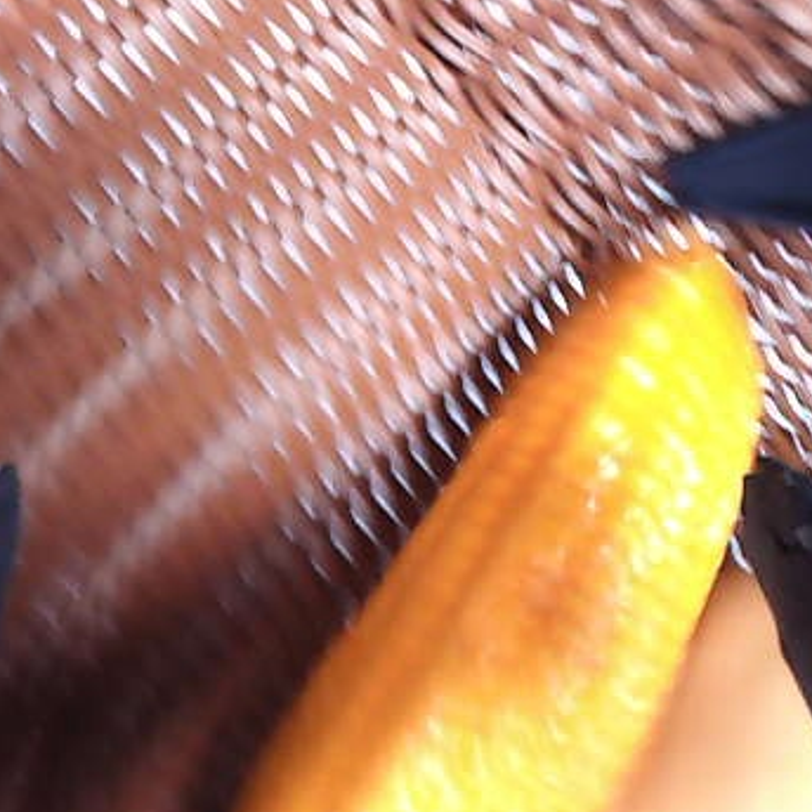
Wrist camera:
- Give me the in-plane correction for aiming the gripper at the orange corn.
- Move 1.3 cm right and 3.2 cm down.
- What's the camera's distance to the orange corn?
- It's 14.3 cm away.
